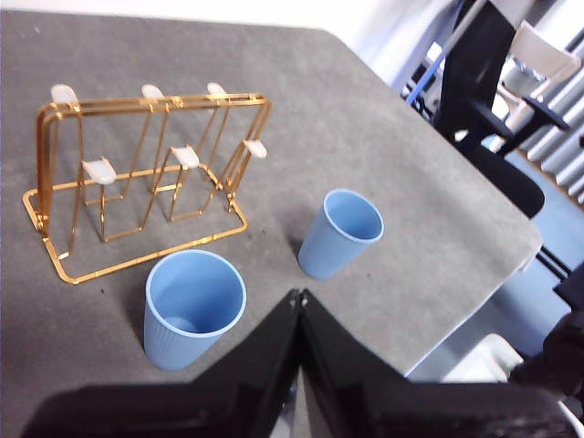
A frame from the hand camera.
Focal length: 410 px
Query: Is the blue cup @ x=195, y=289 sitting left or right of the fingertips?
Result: Left.
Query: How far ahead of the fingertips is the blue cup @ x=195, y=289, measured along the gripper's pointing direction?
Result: 0.241 metres.
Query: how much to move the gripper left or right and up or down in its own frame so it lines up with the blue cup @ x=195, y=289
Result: Left 0.101 metres / down 0.135 metres.
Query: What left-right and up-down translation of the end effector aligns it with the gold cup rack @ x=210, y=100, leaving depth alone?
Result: Left 0.090 metres / up 0.037 metres.
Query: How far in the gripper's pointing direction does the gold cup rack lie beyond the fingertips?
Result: 0.325 metres.
